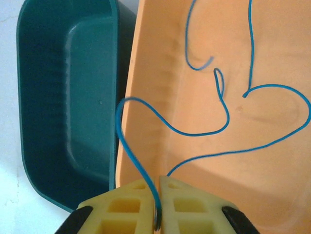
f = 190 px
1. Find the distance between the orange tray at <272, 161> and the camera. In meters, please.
In this image, the depth of the orange tray at <272, 161> is roughly 0.162 m.
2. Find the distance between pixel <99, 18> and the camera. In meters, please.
In this image, the depth of pixel <99, 18> is roughly 0.240 m.
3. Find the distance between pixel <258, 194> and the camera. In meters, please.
In this image, the depth of pixel <258, 194> is roughly 0.170 m.
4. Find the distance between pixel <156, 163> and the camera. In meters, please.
In this image, the depth of pixel <156, 163> is roughly 0.209 m.
